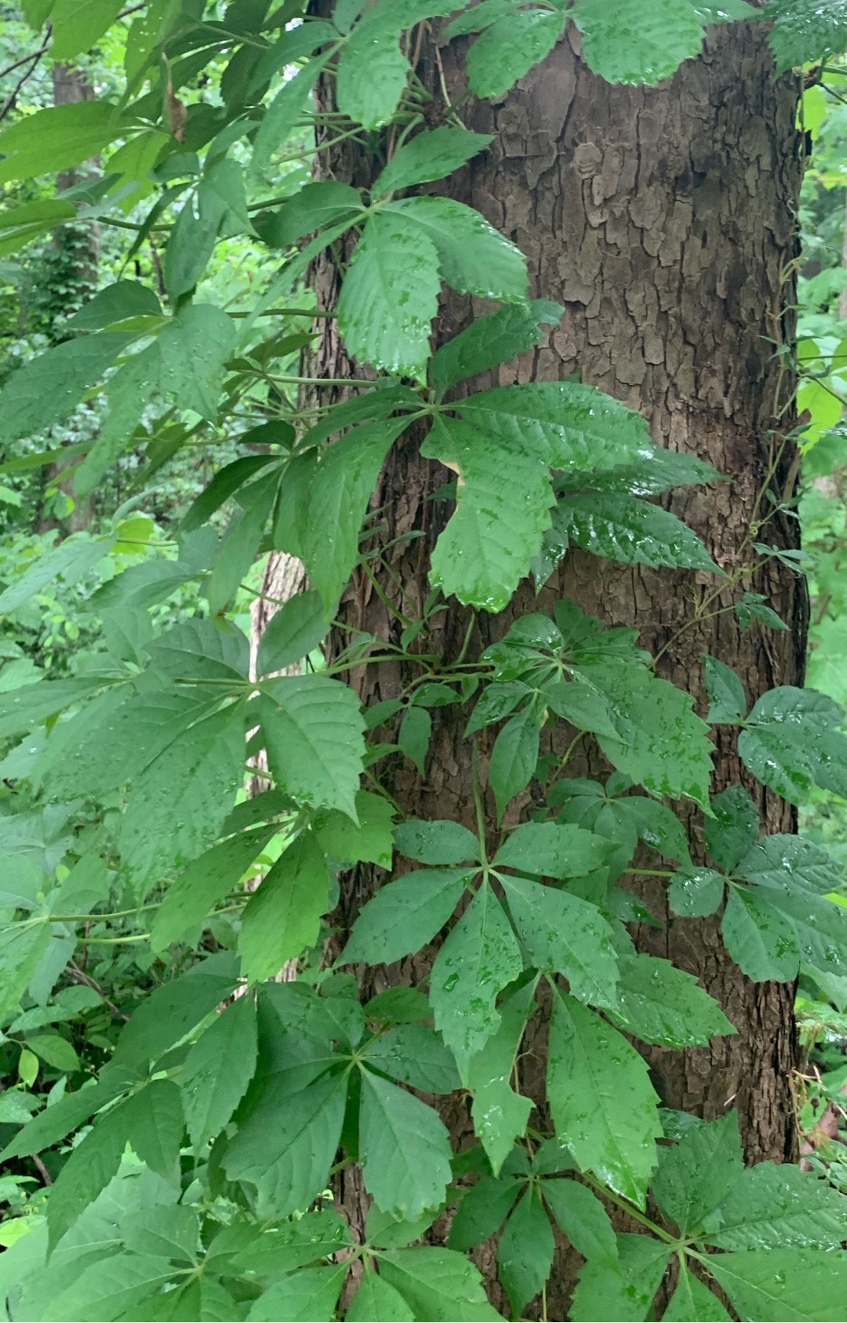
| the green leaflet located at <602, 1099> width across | 4.9 cm. |
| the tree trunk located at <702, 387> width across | 25.6 cm. |
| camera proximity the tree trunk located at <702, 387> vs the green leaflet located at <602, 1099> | The green leaflet. |
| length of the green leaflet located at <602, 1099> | 11.3 cm. |
